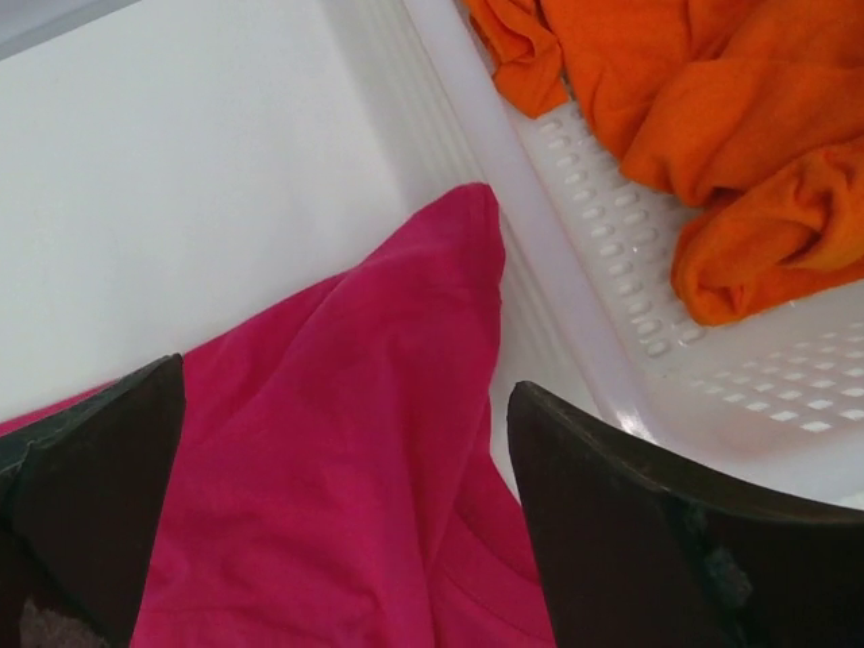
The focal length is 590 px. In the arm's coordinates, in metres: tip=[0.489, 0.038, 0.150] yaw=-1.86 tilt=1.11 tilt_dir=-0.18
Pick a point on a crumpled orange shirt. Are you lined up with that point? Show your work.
Crumpled orange shirt: pixel (774, 122)
Going straight down, the gripper lands at: (400, 419)
Gap right in the image ≈ 0.146 m
Gap up in the image ≈ 0.105 m
Image right, in the arm's axes = (cos(yaw), sin(yaw)) = (cos(-1.86), sin(-1.86)) = (-0.285, -0.958)
Image up, in the arm's axes = (-sin(yaw), cos(yaw)) = (0.958, -0.285)
Move = gap right × image right + gap up × image up = 0.146 × (-0.285, -0.958) + 0.105 × (0.958, -0.285) = (0.059, -0.170) m
Goal = tip + move = (0.489, 0.038) + (0.059, -0.170) = (0.548, -0.132) m
Length of the move = √(0.059² + (-0.170)²) = 0.180 m
Lined up (within 0.02 m)? 0.180 ≥ 0.02, so no
